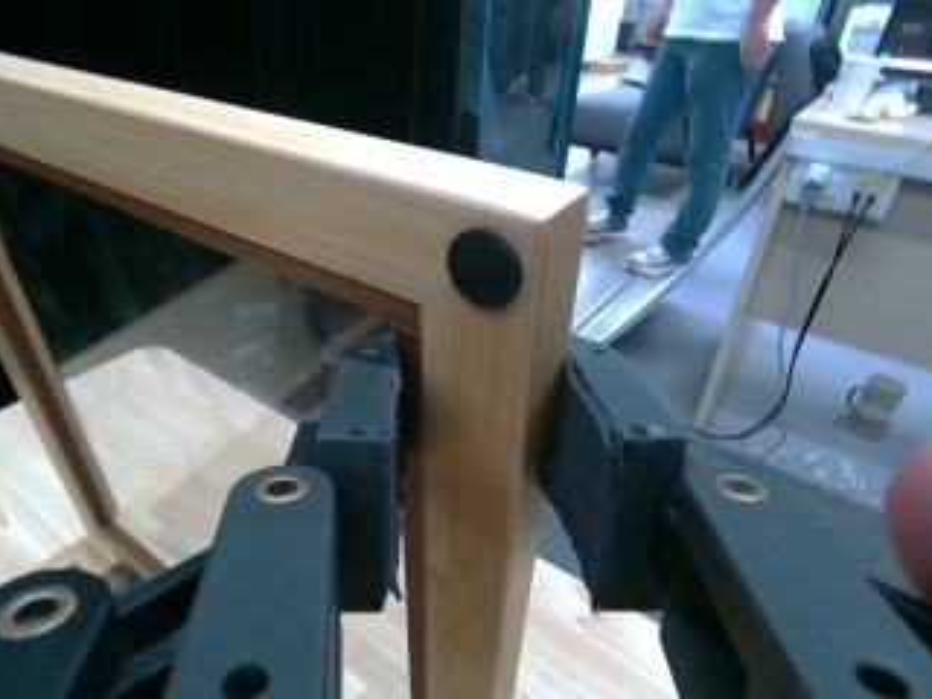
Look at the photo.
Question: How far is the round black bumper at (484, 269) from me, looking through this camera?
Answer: The round black bumper at (484, 269) sits about 7.8 centimeters away.

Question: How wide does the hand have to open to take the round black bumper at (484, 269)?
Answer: Close to 1.0 centimeters.

